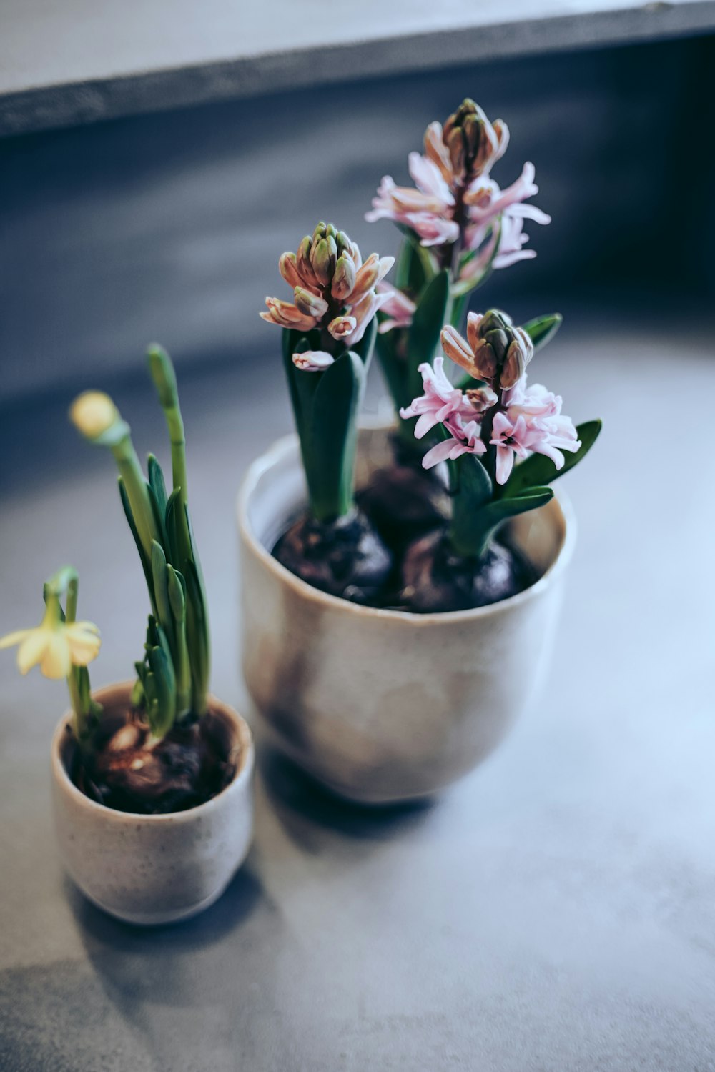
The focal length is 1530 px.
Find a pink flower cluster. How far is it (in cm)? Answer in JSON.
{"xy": [479, 211], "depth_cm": 70.2}
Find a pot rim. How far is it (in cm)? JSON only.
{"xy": [380, 611], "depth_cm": 67.4}
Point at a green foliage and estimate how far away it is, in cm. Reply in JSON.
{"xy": [165, 567], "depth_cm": 63.8}
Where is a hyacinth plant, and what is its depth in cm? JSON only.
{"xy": [332, 403], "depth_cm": 67.1}
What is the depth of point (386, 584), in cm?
74.5
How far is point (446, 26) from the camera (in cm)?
92.3
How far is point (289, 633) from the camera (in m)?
0.705
